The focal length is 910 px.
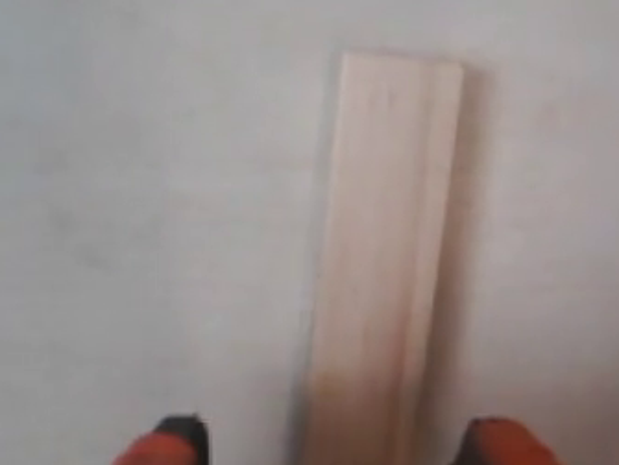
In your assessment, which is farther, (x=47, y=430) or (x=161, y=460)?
(x=47, y=430)

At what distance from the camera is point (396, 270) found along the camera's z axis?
0.461 ft

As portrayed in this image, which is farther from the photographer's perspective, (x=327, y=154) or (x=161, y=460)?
(x=327, y=154)

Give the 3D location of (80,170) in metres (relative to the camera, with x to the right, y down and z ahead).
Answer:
(-0.034, -0.009, 0.136)

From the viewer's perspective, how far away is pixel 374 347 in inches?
5.58

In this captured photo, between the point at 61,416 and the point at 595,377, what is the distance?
84mm

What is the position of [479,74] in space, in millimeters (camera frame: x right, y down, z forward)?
(26, -24, 137)

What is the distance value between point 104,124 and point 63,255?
2.0 centimetres

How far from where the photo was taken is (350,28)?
13.4cm

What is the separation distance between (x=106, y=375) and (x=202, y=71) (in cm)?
4.8

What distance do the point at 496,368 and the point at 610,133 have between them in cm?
4.1

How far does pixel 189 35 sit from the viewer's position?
5.25 inches

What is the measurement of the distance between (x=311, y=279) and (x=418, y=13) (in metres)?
0.043

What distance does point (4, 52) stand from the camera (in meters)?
0.132

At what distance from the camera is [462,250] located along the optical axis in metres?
0.141

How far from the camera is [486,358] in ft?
0.471

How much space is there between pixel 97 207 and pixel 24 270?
14 mm

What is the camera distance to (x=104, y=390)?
0.141 meters

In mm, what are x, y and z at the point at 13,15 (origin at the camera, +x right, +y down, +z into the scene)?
(-42, -31, 132)

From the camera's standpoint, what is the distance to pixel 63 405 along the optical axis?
0.462 feet
